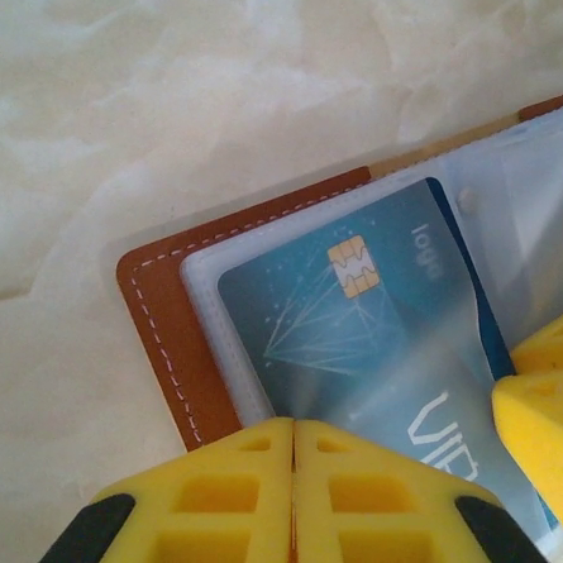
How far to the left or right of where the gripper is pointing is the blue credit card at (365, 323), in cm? Right 1.4 centimeters
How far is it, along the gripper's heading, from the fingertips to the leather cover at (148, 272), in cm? 1.9 centimeters
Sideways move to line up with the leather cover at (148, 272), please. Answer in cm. Left 2.9 centimeters
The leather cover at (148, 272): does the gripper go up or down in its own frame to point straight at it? Up
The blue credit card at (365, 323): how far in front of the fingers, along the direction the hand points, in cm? 1.7 centimeters
